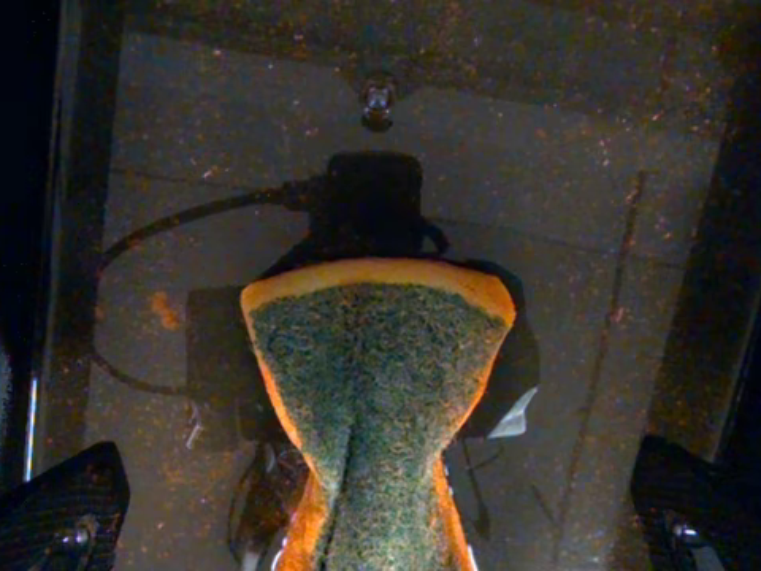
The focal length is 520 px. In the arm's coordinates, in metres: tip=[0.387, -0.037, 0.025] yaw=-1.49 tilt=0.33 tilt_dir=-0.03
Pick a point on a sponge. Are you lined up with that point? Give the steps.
Sponge: at (374, 395)
Where the gripper would land: (378, 457)
Gap right in the picture ≈ -0.001 m
Gap up in the picture ≈ 0.012 m
Picture right, in the arm's axes = (cos(yaw), sin(yaw)) = (cos(-1.49), sin(-1.49)) = (0.081, -0.997)
Picture up, in the arm's axes = (-sin(yaw), cos(yaw)) = (0.997, 0.081)
Move = gap right × picture right + gap up × picture up = -0.001 × (0.081, -0.997) + 0.012 × (0.997, 0.081) = (0.012, 0.002) m
Target = tip + move = (0.387, -0.037) + (0.012, 0.002) = (0.399, -0.035) m
Length of the move = √(0.012² + 0.002²) = 0.012 m
Lined up (within 0.02 m)? 0.012 < 0.02, so yes
